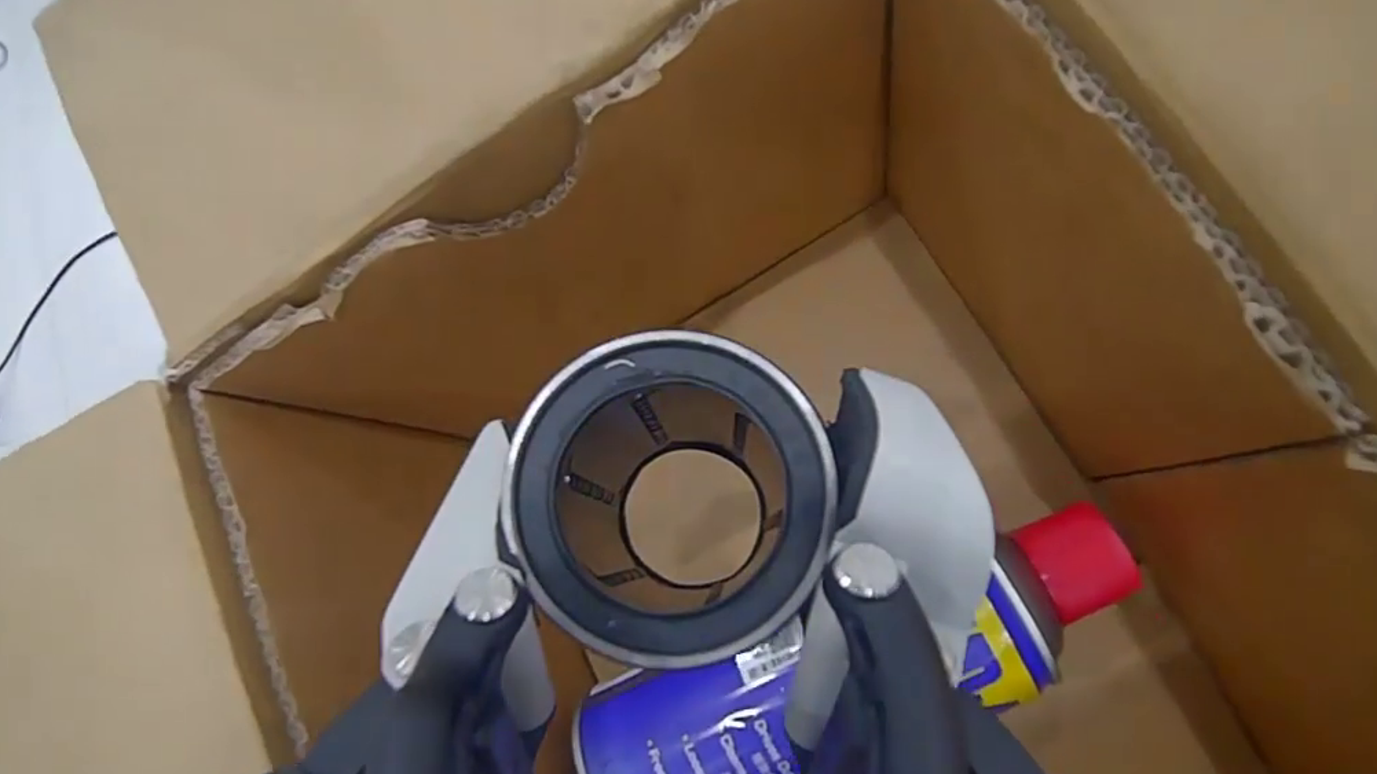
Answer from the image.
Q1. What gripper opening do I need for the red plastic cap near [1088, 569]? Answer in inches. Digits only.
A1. 1.1

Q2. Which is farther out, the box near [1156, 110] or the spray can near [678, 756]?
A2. spray can

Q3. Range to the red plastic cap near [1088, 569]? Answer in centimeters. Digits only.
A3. 19.8

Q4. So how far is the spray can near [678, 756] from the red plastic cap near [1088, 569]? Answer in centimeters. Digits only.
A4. 14.1

